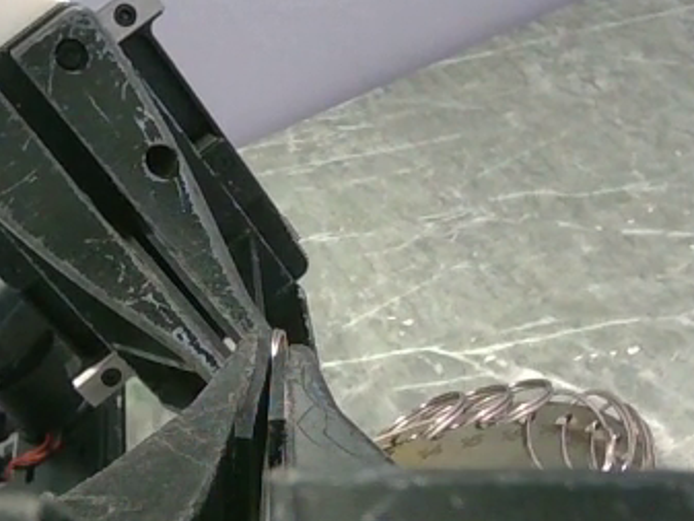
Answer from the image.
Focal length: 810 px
which farther point x=141, y=108 vs point x=417, y=390:
Point x=417, y=390.
point-to-point distance point x=417, y=390–point x=384, y=204:
19.3 centimeters.
nearer item, point x=258, y=268 vs point x=511, y=188:
Point x=258, y=268.
camera depth of point x=384, y=204:
65.0 centimeters.
